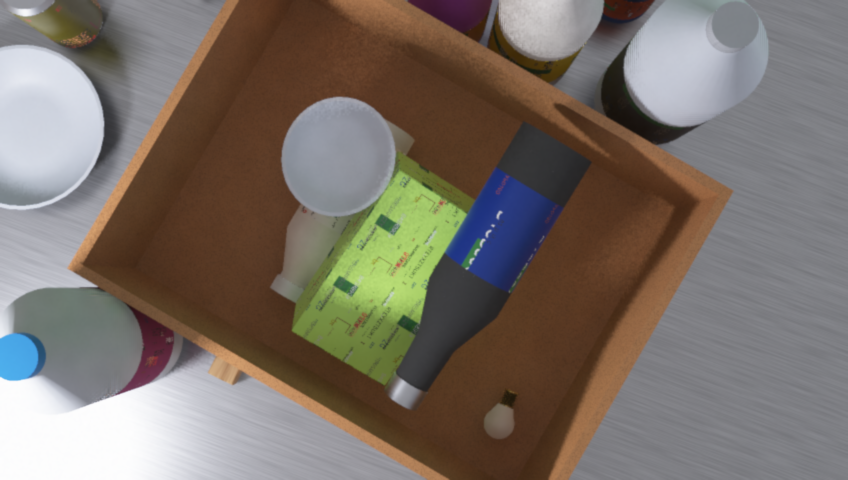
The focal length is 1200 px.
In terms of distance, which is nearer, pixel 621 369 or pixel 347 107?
pixel 621 369

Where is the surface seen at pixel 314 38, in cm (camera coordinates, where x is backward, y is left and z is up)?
(-106.5, 9.7, 17.9)

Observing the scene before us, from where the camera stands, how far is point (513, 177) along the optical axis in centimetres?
87.7

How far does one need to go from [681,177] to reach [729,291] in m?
0.193

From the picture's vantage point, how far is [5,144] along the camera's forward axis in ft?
3.474

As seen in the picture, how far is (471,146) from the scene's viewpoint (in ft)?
3.482

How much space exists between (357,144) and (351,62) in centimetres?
13.4

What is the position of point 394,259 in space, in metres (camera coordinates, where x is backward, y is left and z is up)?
(-0.940, 0.023, -0.015)

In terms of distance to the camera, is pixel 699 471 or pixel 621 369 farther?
pixel 699 471

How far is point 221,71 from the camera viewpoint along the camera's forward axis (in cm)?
96.4

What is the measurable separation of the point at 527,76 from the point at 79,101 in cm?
41.2

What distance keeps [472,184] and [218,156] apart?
8.91 inches

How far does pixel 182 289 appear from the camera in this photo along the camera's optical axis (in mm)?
1055

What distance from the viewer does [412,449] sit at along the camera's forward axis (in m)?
0.930

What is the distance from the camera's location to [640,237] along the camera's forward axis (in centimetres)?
105.9

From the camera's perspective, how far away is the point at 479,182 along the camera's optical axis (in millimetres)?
1060

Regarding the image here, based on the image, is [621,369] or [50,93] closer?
[621,369]
